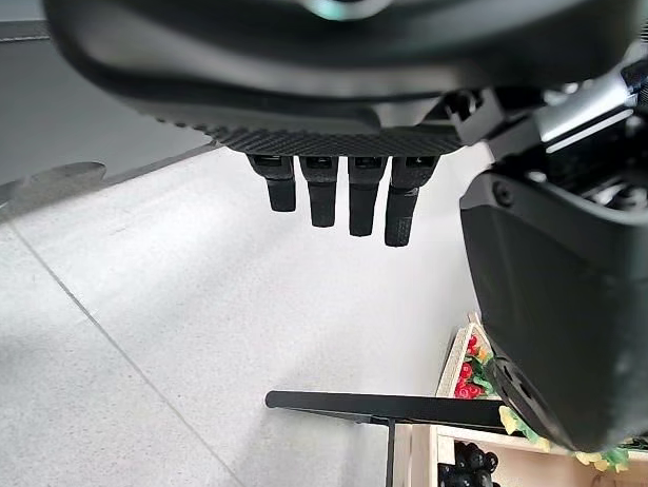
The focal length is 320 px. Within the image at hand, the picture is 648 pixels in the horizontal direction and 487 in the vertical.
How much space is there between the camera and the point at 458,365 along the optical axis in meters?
1.111

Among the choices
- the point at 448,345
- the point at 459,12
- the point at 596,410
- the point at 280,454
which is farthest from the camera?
the point at 448,345

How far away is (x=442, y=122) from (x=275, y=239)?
697 millimetres

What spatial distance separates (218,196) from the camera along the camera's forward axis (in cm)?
67.8

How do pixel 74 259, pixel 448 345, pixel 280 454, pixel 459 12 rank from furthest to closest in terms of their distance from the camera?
pixel 448 345, pixel 280 454, pixel 74 259, pixel 459 12

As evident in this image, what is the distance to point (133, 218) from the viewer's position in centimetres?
54.8

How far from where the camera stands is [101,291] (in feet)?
1.596

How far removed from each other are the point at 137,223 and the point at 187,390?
11.33 inches

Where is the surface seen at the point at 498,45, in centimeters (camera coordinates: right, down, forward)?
(2.5, -2.8, 4.5)

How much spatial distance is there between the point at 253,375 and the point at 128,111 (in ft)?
1.572

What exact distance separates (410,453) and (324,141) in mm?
392

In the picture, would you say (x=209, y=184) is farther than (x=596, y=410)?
Yes

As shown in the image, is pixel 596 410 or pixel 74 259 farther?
pixel 74 259

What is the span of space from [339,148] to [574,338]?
0.067m

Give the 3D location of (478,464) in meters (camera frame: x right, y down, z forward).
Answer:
(0.179, 0.255, 0.356)

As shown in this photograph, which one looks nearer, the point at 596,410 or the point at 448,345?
the point at 596,410

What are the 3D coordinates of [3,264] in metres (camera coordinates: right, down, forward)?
(-0.410, 0.027, 0.421)

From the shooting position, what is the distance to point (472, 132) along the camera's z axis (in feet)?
0.202

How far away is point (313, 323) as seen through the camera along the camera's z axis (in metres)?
0.759

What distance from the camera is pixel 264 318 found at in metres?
0.670

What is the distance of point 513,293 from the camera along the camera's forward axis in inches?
2.74

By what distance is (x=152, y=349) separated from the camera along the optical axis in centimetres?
51.0

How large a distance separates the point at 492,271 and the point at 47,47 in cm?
28.5
